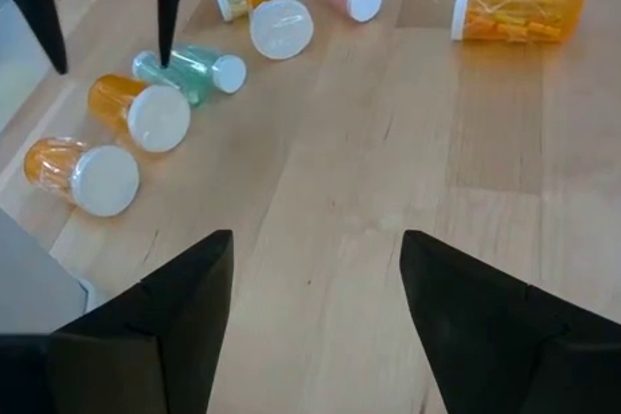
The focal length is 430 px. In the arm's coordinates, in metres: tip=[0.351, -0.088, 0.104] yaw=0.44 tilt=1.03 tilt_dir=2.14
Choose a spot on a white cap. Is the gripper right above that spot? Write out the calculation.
White cap: at (104, 176)
Spot straight below the gripper: (352, 376)
Gap right in the picture ~ -0.140 m
Gap up in the picture ~ 0.120 m
Picture right, in the arm's axes = (cos(yaw), sin(yaw)) = (cos(0.44), sin(0.44)) = (0.905, 0.426)
Picture up, in the arm's axes = (-sin(yaw), cos(yaw)) = (-0.426, 0.905)
Move = gap right * picture right + gap up * picture up = -0.140 * (0.905, 0.426) + 0.120 * (-0.426, 0.905) = (-0.178, 0.049) m
Goal = tip + move = (0.351, -0.088) + (-0.178, 0.049) = (0.173, -0.039) m
Length of the move = sqrt((-0.178)**2 + 0.049**2) = 0.185 m
Lined up (within 0.02 m)? 0.185 >= 0.02, so no
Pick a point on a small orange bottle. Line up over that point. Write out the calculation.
Small orange bottle: at (520, 4)
Spot straight below the gripper: (352, 376)
Gap right in the picture ~ 0.126 m
Gap up in the picture ~ 0.194 m
Picture right, in the arm's axes = (cos(yaw), sin(yaw)) = (cos(0.44), sin(0.44)) = (0.905, 0.426)
Picture up, in the arm's axes = (-sin(yaw), cos(yaw)) = (-0.426, 0.905)
Move = gap right * picture right + gap up * picture up = 0.126 * (0.905, 0.426) + 0.194 * (-0.426, 0.905) = (0.031, 0.229) m
Goal = tip + move = (0.351, -0.088) + (0.031, 0.229) = (0.382, 0.141) m
Length of the move = sqrt(0.031**2 + 0.229**2) = 0.231 m
Lined up to begin with (within 0.02 m)? 0.231 >= 0.02, so no
